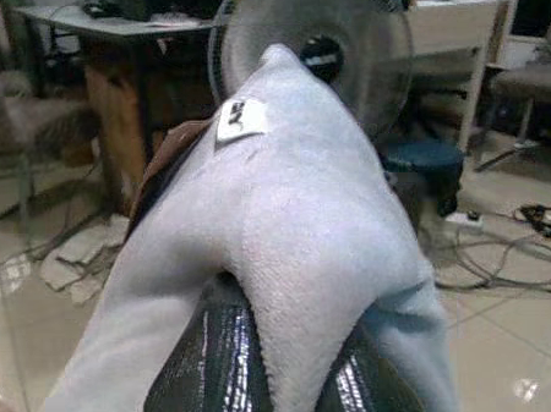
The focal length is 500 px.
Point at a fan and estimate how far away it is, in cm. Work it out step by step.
Pixel: (315, 1)
Edges: (218, 12), (411, 59)
Size in the image = sqrt((411 - 218)**2 + (59 - 12)**2) = 199 px
Actual size ~ 40.4 cm
Distance = focal length * actual size / size in the image = 500 * 40.4 / 199 = 101.5 cm
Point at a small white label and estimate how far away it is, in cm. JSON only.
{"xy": [241, 119], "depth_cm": 15.2}
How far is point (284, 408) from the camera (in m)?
0.062
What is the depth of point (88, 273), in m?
1.336
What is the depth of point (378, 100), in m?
1.025
